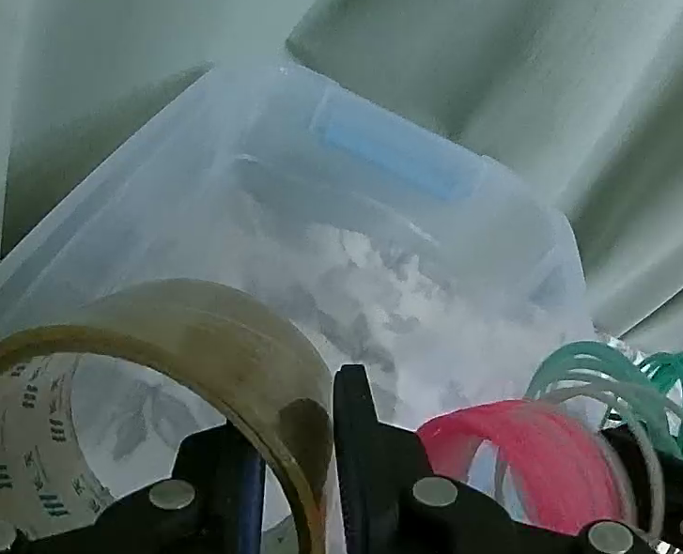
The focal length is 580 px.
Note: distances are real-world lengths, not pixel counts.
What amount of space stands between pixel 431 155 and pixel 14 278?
0.233 metres

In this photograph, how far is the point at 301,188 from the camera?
34.1 centimetres

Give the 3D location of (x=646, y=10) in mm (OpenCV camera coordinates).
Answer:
(210, -173, 321)

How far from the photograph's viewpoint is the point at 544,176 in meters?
0.428

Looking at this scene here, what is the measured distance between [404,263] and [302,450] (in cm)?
41.0

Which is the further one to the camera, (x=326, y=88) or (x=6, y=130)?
(x=326, y=88)

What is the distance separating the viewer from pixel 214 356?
0.096 m

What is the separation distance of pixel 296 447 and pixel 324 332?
0.315 meters

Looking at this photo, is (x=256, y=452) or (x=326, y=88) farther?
(x=326, y=88)

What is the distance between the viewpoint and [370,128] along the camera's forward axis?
0.313 meters

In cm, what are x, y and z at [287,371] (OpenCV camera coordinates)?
(-1.0, 1.8, 11.0)

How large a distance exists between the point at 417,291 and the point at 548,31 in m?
0.234

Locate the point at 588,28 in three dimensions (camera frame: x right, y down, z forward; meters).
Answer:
(0.164, -0.157, 0.327)

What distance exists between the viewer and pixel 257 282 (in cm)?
41.3

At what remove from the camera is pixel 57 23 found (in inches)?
11.09

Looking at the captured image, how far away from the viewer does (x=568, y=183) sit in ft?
1.451

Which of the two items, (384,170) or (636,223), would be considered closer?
(384,170)

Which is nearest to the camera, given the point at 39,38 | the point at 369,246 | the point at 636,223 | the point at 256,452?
the point at 256,452

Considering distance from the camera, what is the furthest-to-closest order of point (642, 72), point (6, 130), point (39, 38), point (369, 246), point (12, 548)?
point (369, 246), point (642, 72), point (39, 38), point (6, 130), point (12, 548)

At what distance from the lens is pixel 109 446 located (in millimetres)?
283

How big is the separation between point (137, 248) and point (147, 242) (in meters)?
0.011

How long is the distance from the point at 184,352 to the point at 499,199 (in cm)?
26.5

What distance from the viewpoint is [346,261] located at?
1.536 ft
